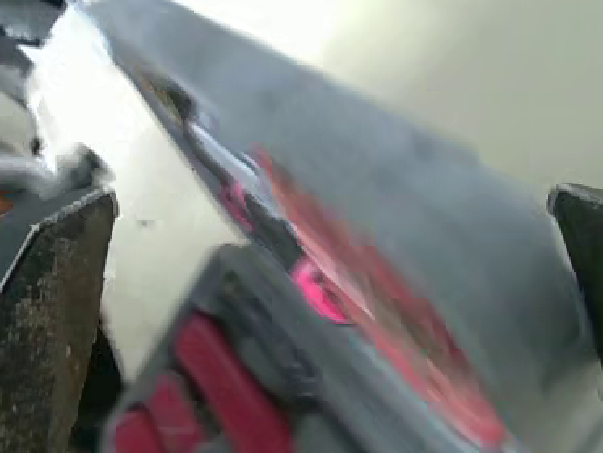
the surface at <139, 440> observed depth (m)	0.296
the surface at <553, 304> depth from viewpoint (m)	0.085
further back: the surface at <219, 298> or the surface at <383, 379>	surface at <219, 298>
